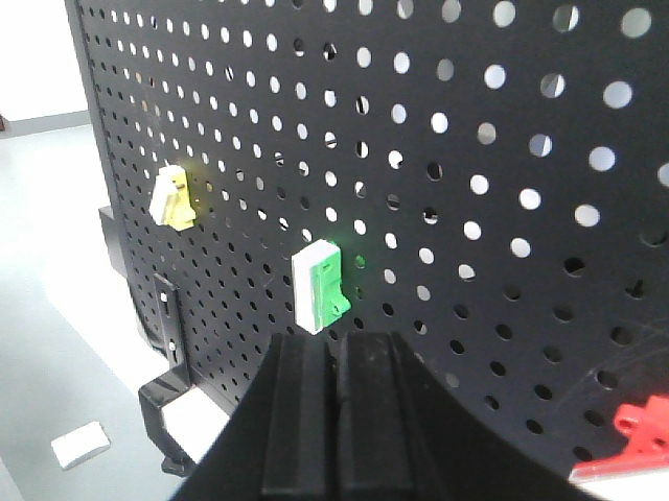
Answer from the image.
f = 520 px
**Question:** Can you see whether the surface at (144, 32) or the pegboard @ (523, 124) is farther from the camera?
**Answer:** The surface at (144, 32).

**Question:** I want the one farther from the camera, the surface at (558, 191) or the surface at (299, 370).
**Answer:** The surface at (558, 191).

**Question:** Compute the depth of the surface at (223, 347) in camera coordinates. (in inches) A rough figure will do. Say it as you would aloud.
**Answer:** Thirteen inches.

